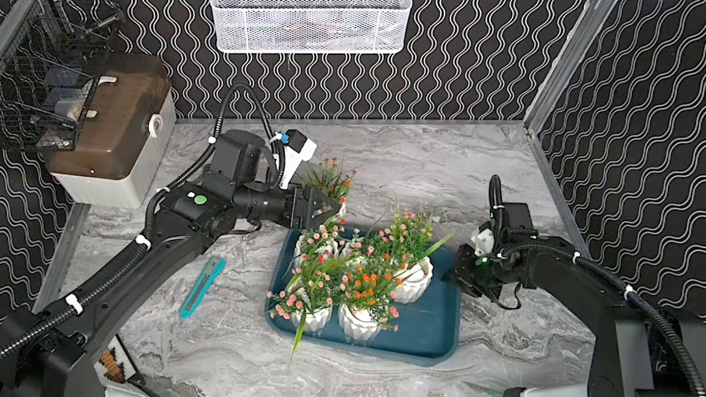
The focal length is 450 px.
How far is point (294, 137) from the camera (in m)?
0.69
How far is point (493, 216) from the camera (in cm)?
77.8
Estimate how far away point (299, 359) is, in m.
0.84
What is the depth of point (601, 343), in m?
0.47
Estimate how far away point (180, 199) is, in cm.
56.9
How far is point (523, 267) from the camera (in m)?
0.66
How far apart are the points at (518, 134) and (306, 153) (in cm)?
77.1
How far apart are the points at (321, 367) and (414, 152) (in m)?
0.59
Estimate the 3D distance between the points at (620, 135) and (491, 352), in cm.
51.4
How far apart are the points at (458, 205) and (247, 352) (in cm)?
58.0
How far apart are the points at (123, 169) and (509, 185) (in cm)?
90.0
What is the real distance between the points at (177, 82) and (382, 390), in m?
0.85
